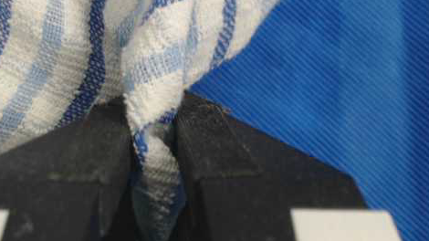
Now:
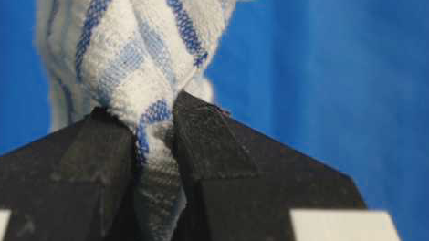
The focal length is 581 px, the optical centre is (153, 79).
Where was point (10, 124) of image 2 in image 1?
moved
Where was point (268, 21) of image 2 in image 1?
out of view
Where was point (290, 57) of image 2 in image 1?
out of view
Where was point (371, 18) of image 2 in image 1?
out of view
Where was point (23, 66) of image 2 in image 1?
out of view
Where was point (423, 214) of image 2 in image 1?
on the gripper
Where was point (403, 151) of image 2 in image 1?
on the gripper
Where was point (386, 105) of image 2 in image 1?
out of view
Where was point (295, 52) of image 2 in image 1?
out of view
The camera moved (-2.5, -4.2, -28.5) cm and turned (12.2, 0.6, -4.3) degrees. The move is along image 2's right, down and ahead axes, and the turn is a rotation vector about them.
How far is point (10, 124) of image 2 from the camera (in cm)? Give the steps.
Same point in image 1: it moved, so can't triangulate
Depth: about 13.6 cm
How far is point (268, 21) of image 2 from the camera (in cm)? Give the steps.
Same point in image 1: out of view, so can't triangulate
Depth: about 47.8 cm
